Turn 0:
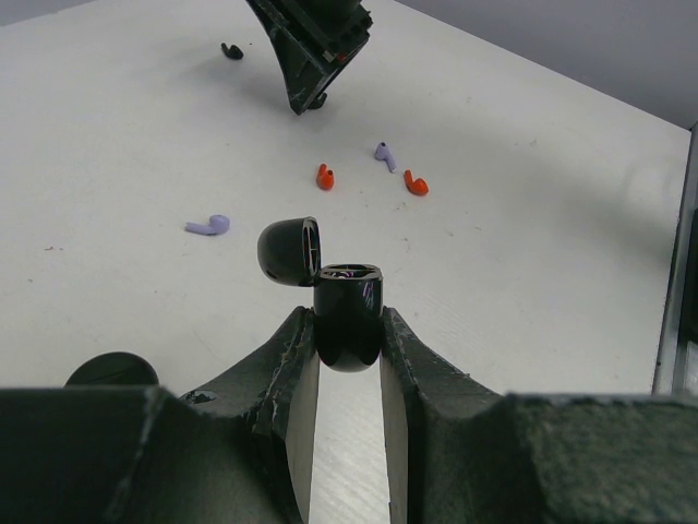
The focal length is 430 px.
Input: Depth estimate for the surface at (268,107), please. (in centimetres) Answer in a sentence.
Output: The surface at (268,107) sits 44.0 centimetres from the camera.
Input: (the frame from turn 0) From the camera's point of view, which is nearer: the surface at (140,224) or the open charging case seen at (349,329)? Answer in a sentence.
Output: Looking at the surface at (140,224) and the open charging case seen at (349,329), what sits nearer the lens is the open charging case seen at (349,329).
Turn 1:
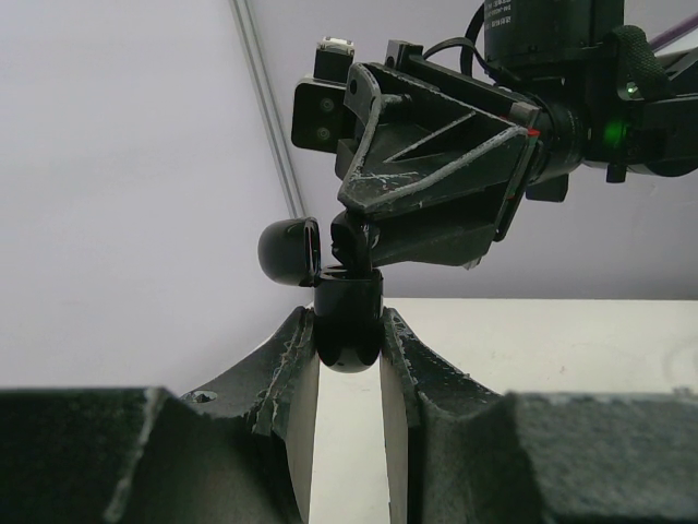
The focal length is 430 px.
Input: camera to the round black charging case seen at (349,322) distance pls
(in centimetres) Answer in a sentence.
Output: The distance between the lens and the round black charging case seen at (349,322) is 11.6 centimetres.
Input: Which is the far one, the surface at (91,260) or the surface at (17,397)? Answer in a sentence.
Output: Of the surface at (91,260) and the surface at (17,397), the one farther from the camera is the surface at (91,260).
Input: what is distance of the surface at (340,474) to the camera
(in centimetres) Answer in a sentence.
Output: The distance between the lens and the surface at (340,474) is 47.3 centimetres.
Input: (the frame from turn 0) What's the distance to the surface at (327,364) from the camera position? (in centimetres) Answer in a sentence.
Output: The distance from the camera to the surface at (327,364) is 12.6 centimetres.
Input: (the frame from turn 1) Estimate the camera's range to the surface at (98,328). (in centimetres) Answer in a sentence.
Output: Looking through the camera, the surface at (98,328) is about 59.5 centimetres away.
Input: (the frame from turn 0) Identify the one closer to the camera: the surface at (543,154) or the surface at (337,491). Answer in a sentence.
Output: Of the surface at (337,491) and the surface at (543,154), the one nearer the lens is the surface at (337,491).
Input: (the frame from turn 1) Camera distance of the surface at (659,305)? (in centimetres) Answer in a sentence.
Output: The surface at (659,305) appears at a camera distance of 62.5 centimetres.
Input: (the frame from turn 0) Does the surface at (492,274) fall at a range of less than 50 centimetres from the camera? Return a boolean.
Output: true
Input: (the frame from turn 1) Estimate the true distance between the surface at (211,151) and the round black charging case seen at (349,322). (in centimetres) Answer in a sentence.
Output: The actual distance between the surface at (211,151) and the round black charging case seen at (349,322) is close to 73.5 centimetres.
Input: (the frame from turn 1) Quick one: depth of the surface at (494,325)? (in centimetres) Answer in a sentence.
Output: From the lens, the surface at (494,325) is about 68.5 centimetres away.
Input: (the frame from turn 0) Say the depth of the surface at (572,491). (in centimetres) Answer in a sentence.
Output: From where the picture was taken, the surface at (572,491) is about 2.9 centimetres away.
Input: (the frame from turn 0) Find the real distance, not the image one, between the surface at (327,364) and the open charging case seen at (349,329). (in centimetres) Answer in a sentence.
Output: The distance of the surface at (327,364) from the open charging case seen at (349,329) is about 1.5 centimetres.
